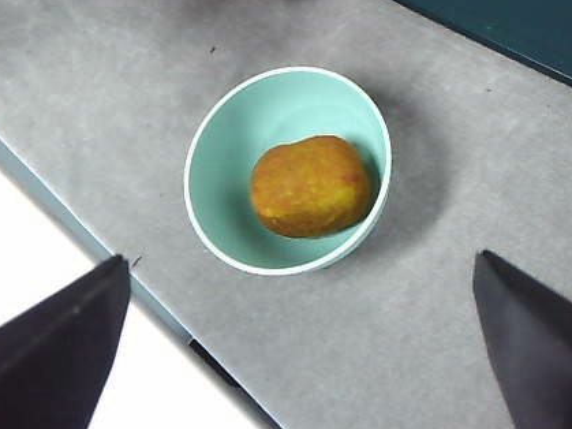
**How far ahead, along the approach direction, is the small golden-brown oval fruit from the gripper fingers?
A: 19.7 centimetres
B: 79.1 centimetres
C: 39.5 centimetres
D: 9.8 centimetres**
A

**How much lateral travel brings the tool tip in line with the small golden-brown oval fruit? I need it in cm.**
right: 0.5 centimetres

